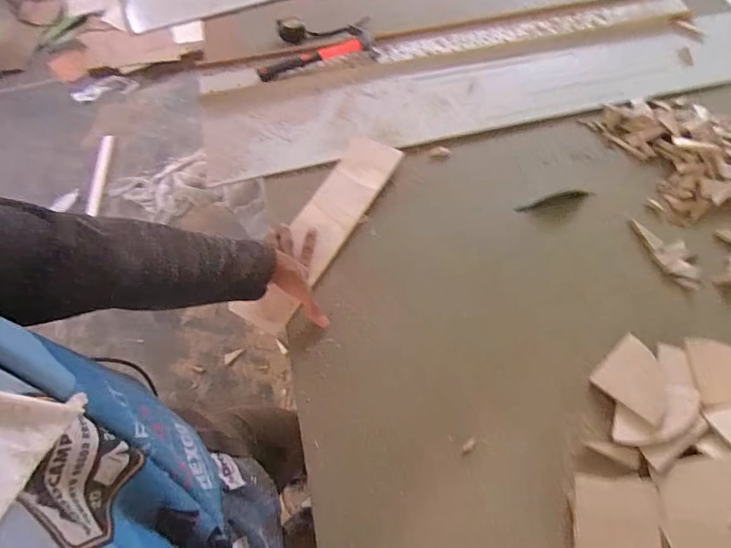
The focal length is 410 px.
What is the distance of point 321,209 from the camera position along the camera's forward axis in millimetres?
743

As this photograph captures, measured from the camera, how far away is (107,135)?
76.69 inches

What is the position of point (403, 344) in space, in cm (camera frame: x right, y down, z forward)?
(6.4, 11.2, 65.7)

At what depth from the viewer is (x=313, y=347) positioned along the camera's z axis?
0.650 meters

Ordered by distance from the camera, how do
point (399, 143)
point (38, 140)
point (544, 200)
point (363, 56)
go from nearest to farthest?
point (544, 200) < point (399, 143) < point (363, 56) < point (38, 140)

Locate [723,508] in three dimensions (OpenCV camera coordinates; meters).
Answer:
(0.424, 0.277, 0.450)

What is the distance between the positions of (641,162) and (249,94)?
801 millimetres

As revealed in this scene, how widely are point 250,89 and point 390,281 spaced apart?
531 mm

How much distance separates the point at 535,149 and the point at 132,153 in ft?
5.912

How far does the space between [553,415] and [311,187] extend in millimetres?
559

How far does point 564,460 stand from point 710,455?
177mm

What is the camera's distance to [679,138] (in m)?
0.717

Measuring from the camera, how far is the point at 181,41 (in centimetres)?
196.6

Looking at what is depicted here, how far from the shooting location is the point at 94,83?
2.102 m

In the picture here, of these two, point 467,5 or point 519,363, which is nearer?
point 519,363

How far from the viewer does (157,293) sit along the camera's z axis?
0.466 meters

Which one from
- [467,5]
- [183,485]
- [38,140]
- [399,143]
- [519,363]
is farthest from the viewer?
[38,140]

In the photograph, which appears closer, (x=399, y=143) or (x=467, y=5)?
(x=399, y=143)

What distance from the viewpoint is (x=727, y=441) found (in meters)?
0.483

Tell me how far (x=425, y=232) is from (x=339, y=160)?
22.3 cm

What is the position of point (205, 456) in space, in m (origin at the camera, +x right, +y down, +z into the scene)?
(-0.155, 0.181, 0.427)

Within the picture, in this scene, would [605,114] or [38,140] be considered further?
[38,140]

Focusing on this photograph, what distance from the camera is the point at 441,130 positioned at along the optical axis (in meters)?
0.830
